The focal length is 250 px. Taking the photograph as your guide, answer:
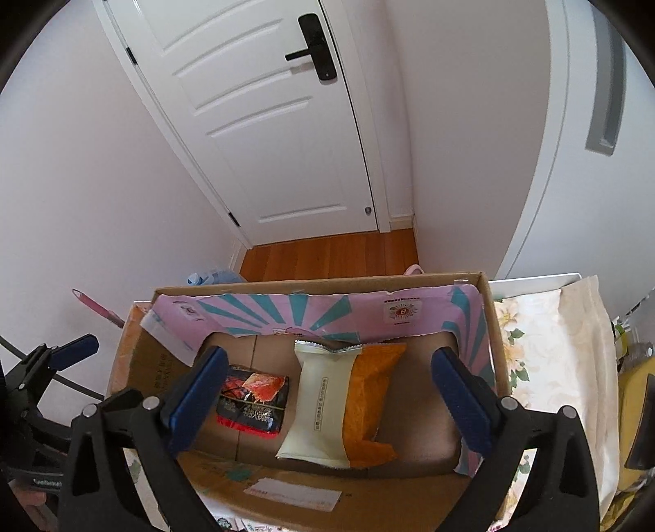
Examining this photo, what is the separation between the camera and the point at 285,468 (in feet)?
0.615

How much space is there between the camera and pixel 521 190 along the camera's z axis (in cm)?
16.1

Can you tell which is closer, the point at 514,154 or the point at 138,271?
the point at 514,154

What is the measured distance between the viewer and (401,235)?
1.266 m

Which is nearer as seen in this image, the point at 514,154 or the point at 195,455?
the point at 514,154

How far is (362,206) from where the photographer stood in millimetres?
1187

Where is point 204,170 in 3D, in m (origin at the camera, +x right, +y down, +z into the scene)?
(-0.592, -0.525, 1.017)

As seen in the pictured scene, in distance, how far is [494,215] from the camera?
0.770ft

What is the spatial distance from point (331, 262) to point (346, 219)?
239 millimetres

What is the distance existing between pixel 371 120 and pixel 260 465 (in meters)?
1.013

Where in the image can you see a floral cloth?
(545, 348)

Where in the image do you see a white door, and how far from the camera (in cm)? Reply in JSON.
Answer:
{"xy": [266, 123], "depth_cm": 83.1}

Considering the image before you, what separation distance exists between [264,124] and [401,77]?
0.552 m

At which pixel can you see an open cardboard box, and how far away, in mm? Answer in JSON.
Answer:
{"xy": [135, 368], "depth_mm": 189}

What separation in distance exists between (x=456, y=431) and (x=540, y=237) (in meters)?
0.206

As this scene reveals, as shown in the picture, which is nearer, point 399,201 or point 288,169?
point 288,169

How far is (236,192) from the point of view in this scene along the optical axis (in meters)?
1.145

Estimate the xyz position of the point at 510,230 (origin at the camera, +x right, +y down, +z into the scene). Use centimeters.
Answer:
(18.2, -4.9, 19.9)

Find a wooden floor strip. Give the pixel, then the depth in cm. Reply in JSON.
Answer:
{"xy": [328, 254], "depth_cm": 131.8}

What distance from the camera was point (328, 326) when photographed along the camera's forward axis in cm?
22.2

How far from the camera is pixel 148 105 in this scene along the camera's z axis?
2.198ft
